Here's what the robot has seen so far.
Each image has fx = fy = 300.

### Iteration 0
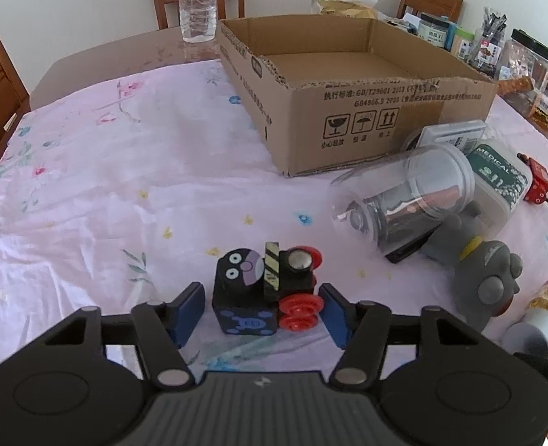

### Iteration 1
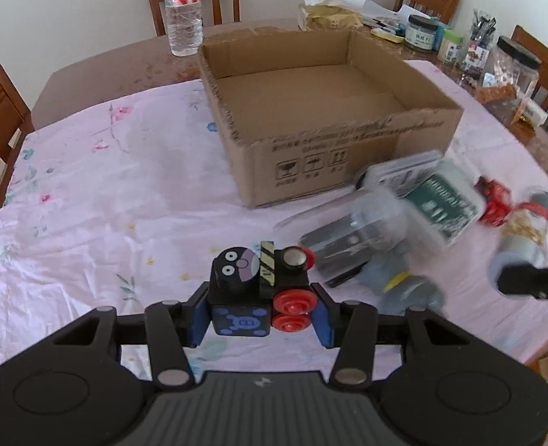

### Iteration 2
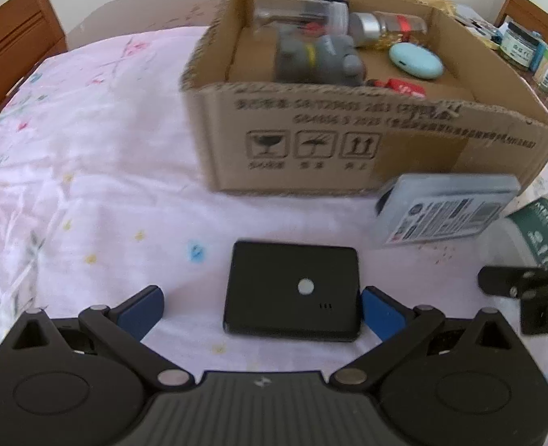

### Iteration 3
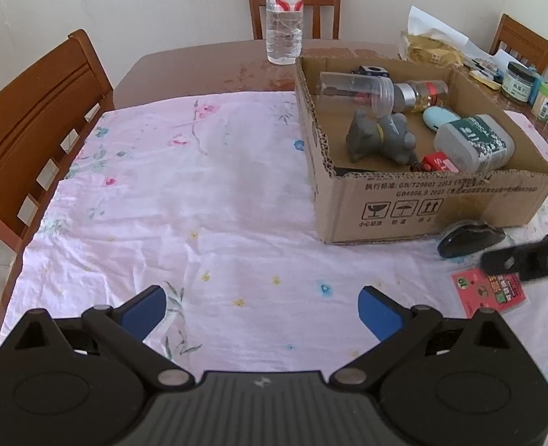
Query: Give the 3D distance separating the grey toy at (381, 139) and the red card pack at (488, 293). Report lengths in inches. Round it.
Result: 7 inches or so.
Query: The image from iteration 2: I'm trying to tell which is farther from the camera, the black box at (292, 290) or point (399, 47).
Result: Point (399, 47).
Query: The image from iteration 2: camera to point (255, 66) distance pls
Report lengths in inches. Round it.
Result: That's 10 inches.
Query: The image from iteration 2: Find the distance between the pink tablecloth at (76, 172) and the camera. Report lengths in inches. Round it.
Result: About 7 inches from the camera.
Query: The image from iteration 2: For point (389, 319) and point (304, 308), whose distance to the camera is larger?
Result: The more distant is point (304, 308).
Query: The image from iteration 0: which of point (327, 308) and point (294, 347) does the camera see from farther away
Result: It would be point (294, 347).
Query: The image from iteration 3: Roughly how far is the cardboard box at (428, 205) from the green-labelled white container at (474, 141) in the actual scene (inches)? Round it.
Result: About 5 inches.
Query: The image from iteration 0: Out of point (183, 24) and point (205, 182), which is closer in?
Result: Point (205, 182) is closest.
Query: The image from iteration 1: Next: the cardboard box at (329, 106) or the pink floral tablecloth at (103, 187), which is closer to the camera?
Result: The pink floral tablecloth is the nearer one.
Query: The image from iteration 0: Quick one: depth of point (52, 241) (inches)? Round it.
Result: That's 7 inches.
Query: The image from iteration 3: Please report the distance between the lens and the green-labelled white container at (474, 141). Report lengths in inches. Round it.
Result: 10 inches or so.
